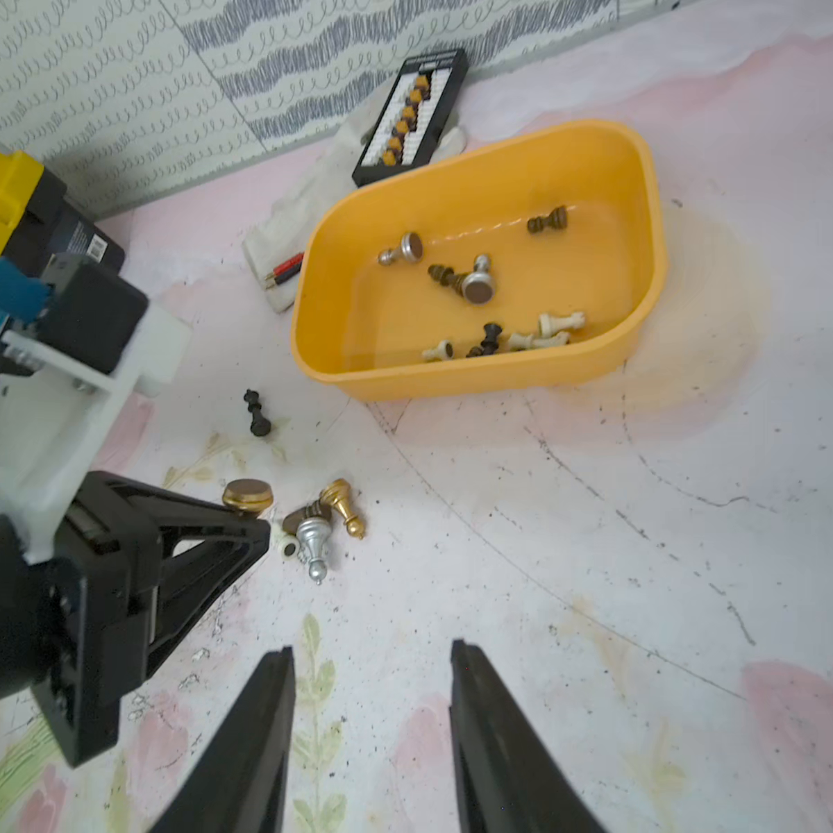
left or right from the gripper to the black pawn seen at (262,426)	left
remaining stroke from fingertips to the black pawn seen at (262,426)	29 cm
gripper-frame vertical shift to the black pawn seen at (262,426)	down: 11 cm
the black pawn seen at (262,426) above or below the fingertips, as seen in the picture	above
